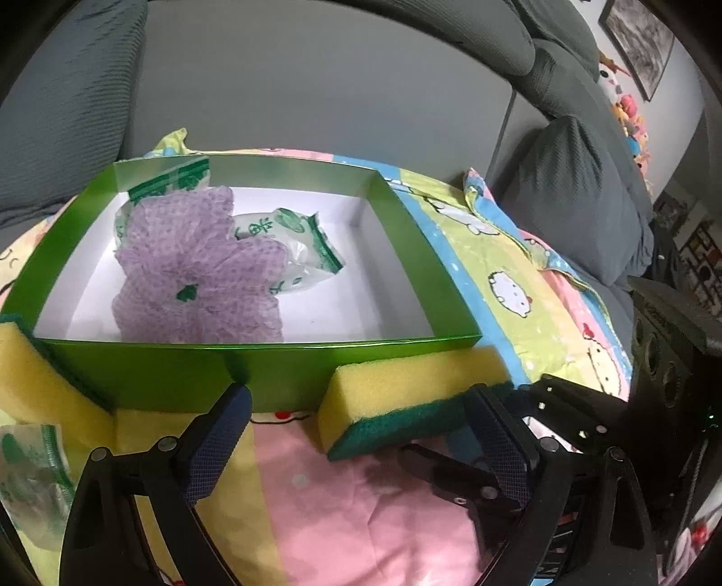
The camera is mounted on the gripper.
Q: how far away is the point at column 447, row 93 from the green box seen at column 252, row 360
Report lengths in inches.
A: about 21.9 inches
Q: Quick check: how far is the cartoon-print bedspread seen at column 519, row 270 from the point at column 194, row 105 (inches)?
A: about 22.4 inches
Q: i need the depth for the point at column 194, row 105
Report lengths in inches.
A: about 11.6 inches
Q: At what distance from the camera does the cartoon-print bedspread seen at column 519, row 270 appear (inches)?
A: about 14.3 inches
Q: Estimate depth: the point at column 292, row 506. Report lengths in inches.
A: about 4.6 inches
